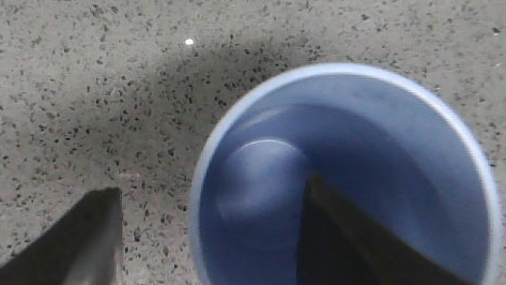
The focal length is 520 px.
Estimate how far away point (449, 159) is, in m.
0.14
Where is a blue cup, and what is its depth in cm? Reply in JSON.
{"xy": [382, 138], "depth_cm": 17.3}
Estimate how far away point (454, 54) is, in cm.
25.0
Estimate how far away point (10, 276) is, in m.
0.08
